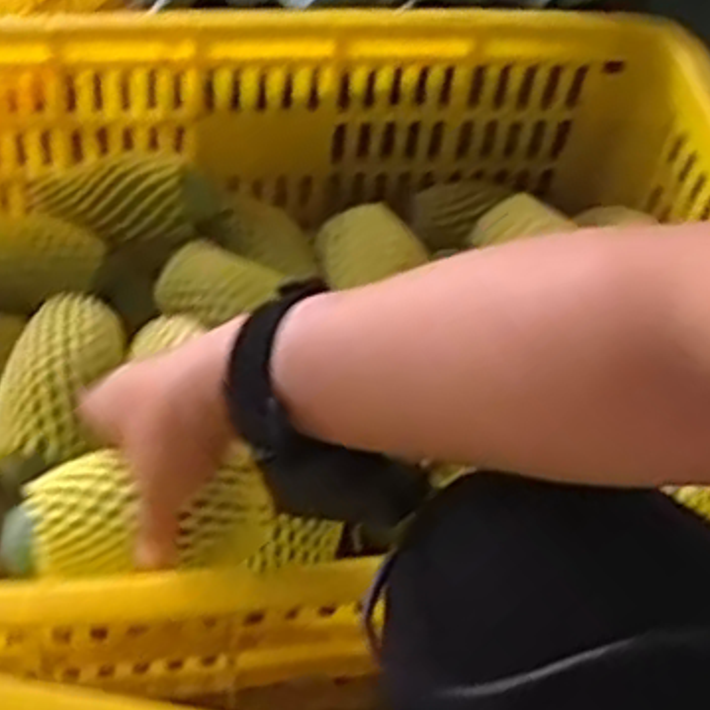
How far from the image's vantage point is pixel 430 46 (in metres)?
0.804

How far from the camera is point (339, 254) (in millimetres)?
812

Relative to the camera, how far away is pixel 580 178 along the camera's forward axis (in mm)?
917

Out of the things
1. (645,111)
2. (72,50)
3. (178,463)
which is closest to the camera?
(178,463)

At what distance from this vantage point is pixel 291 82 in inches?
31.86

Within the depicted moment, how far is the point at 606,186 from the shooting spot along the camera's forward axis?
35.67 inches

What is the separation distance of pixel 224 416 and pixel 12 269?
36.1cm

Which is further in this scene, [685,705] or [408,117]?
[408,117]

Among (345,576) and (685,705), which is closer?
(685,705)

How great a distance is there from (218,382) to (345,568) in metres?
0.125

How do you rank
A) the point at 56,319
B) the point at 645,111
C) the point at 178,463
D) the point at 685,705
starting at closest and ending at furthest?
1. the point at 685,705
2. the point at 178,463
3. the point at 56,319
4. the point at 645,111

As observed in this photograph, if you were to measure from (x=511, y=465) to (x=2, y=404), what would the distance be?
0.359m

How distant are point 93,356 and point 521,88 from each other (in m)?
0.396

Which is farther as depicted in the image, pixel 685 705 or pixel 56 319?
pixel 56 319

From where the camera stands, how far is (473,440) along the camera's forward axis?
0.407 meters

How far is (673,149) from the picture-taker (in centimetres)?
85.5

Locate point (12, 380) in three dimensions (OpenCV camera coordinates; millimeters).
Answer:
(-202, 15, 651)

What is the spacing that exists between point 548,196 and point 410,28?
0.217 metres

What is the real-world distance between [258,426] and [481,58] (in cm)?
47.1

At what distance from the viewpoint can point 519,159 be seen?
91.3 centimetres

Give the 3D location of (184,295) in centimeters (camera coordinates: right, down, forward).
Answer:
(-12.0, -4.2, 78.2)

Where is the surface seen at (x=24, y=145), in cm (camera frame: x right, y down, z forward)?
(-24.8, -15.8, 82.1)

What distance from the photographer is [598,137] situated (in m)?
0.891
